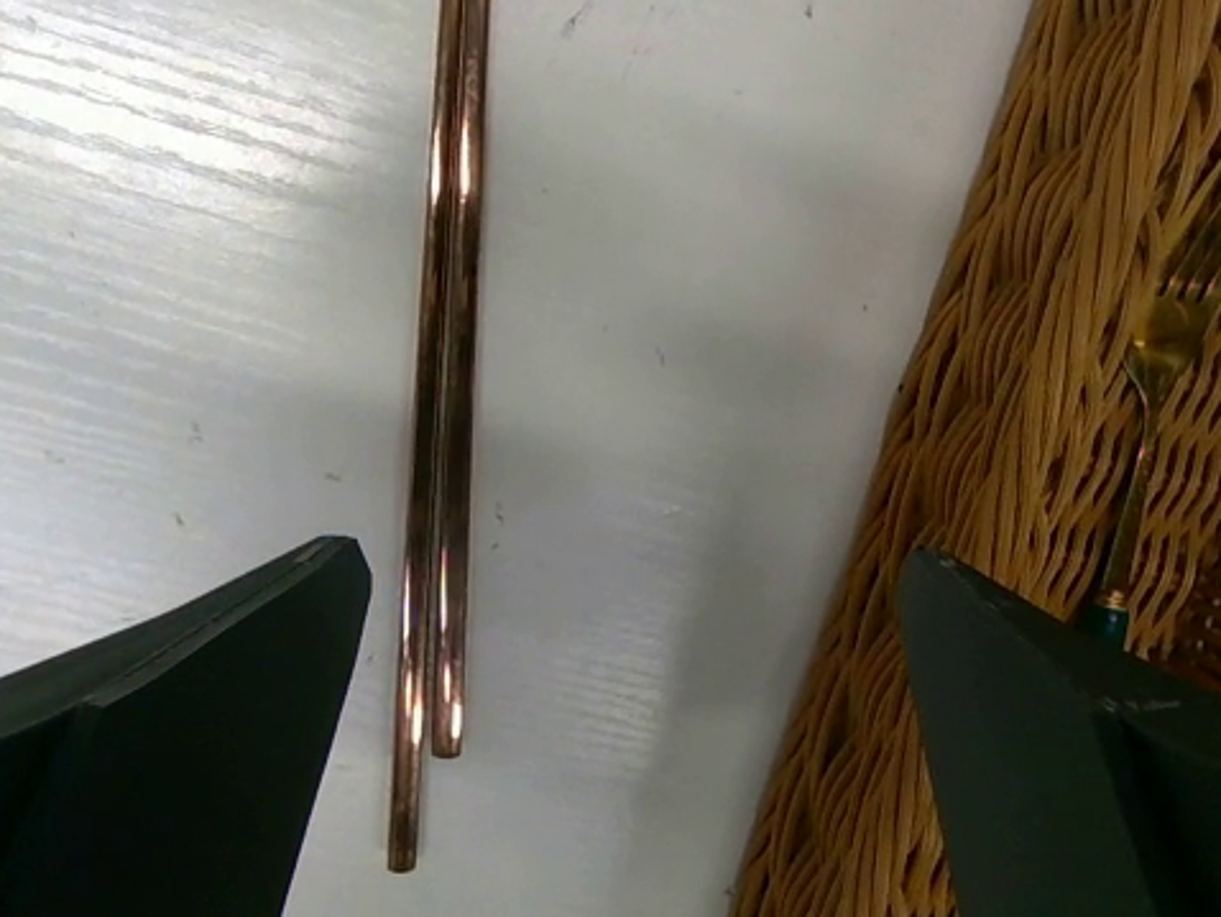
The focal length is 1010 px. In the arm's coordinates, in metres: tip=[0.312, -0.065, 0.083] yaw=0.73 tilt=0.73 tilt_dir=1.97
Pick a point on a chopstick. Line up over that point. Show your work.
Chopstick: pixel (427, 693)
Where the gripper would land: (543, 467)
Gap right in the picture ≈ -0.026 m
Gap up in the picture ≈ -0.050 m
Picture right, in the arm's axes = (cos(yaw), sin(yaw)) = (cos(0.73), sin(0.73)) = (0.745, 0.667)
Picture up, in the arm's axes = (-sin(yaw), cos(yaw)) = (-0.667, 0.745)
Move = gap right · picture right + gap up · picture up = -0.026 · (0.745, 0.667) + (-0.050) · (-0.667, 0.745) = (0.014, -0.055) m
Goal = tip + move = (0.312, -0.065) + (0.014, -0.055) = (0.326, -0.120) m
Length of the move = √(0.014² + (-0.055)²) = 0.057 m
Lined up already (within 0.02 m)? 0.057 ≥ 0.02, so no
